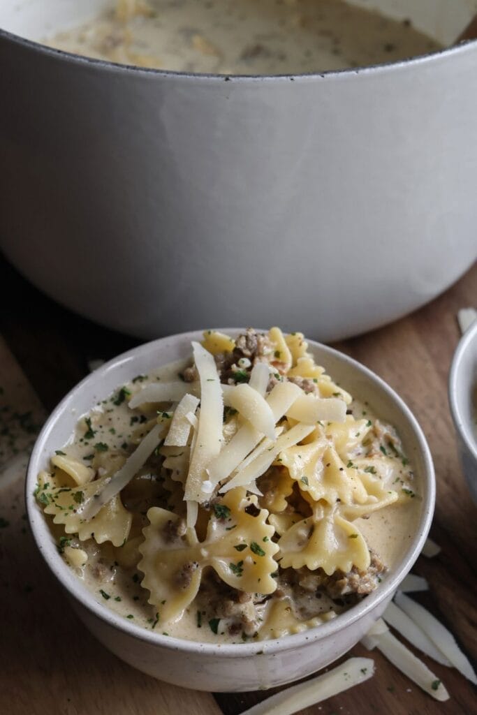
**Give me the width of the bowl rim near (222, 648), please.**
Around 5 inches.

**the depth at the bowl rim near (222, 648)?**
Around 17 inches.

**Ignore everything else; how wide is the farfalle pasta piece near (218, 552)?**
Around 1 inch.

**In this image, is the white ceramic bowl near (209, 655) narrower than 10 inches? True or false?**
True.

